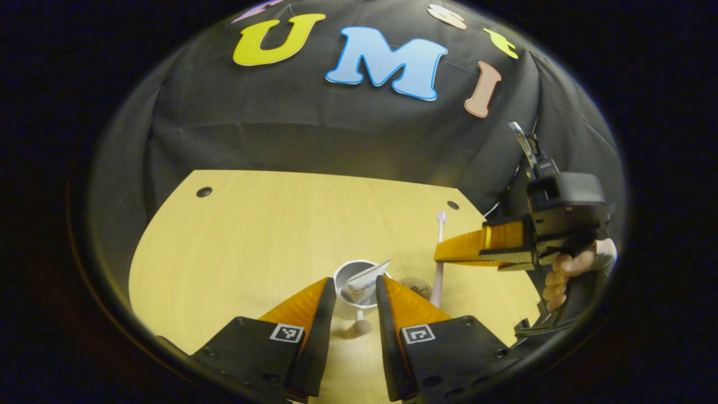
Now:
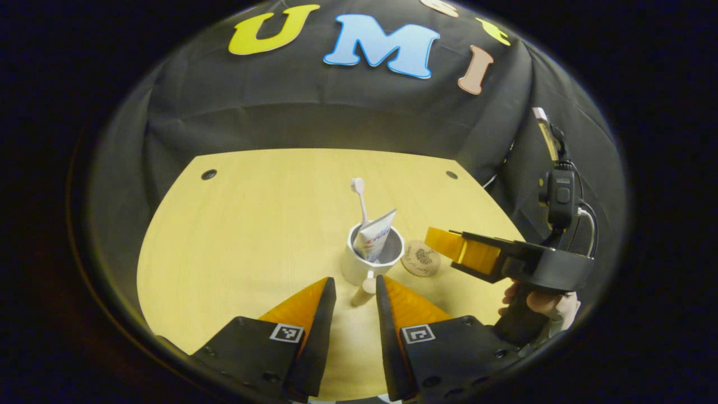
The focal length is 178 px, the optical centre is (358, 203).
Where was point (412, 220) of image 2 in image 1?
[407, 256]
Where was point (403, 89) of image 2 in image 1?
[407, 112]
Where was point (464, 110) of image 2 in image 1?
[469, 134]
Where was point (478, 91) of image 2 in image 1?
[484, 113]
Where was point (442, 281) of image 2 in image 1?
hidden
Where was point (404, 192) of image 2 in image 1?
[399, 225]
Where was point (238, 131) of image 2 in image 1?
[238, 148]
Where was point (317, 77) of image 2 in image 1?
[318, 96]
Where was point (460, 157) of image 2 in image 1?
[463, 186]
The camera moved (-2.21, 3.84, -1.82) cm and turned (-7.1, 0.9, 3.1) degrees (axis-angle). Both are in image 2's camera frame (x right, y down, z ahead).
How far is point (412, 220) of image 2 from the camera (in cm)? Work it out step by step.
Same point in image 1: (407, 256)
Lens distortion: too large to triangulate
Depth ≈ 37.9 cm
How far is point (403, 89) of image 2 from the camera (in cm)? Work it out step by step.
Same point in image 1: (407, 112)
Lens distortion: too large to triangulate
Depth ≈ 53.1 cm
